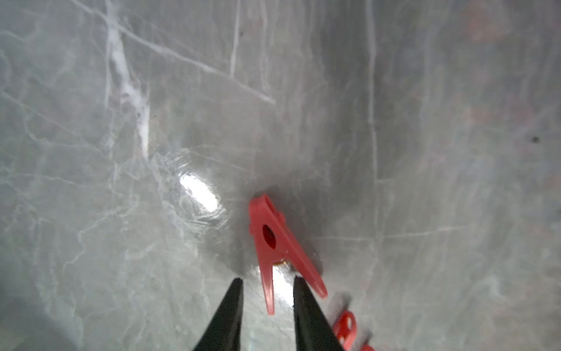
Relative to where the jaws point in the wrist view, the end clothespin at x=273, y=237 is 2.2 centimetres up.
Counting only the direction the gripper points, the end clothespin at x=273, y=237 is ahead of the jaw tips by 0.9 centimetres.
